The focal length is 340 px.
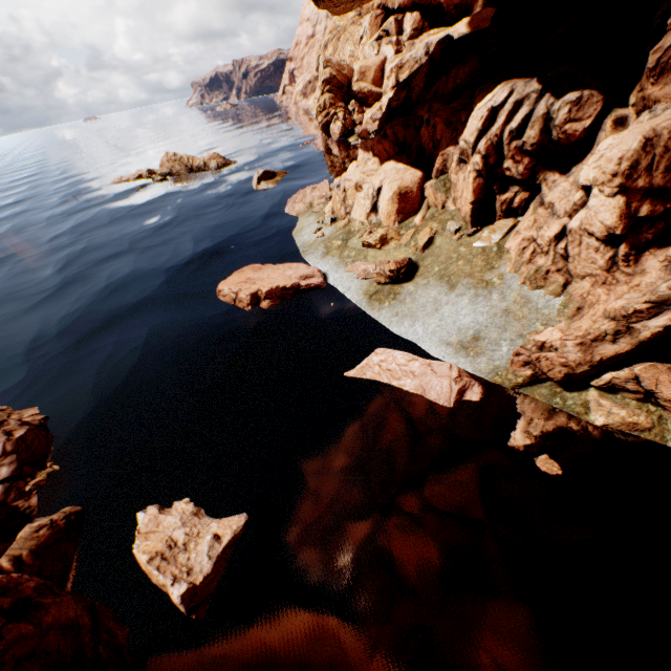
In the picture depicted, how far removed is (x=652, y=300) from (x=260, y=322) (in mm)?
12360

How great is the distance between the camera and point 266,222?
23750 mm

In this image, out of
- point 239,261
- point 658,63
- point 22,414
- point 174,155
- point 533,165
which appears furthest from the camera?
point 174,155

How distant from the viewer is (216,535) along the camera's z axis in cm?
757

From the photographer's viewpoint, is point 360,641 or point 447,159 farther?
point 447,159

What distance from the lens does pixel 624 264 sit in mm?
8078

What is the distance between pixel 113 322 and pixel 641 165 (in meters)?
19.7

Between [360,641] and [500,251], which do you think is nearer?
[360,641]

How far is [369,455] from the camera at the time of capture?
8.81 m

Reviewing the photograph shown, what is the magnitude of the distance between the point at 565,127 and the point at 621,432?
855 centimetres

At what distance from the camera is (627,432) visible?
8227 millimetres

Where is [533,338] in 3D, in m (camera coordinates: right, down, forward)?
(5.63, 0.07, 9.55)

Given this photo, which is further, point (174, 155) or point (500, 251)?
point (174, 155)

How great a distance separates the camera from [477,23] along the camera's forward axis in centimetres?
3619

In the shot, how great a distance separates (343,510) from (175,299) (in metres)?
13.8

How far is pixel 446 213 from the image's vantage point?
46.8 feet

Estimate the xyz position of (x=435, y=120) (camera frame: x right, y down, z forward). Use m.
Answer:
(4.35, -9.36, 14.58)

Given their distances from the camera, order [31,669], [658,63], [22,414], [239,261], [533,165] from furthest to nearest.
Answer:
[239,261] → [22,414] → [533,165] → [658,63] → [31,669]

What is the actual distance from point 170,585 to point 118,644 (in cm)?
147

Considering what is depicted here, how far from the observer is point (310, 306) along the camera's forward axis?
1468 cm

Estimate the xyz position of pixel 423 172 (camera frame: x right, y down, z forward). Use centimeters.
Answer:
(409, -762, 1568)

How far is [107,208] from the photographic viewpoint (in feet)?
114

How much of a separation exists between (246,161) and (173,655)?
1805 inches
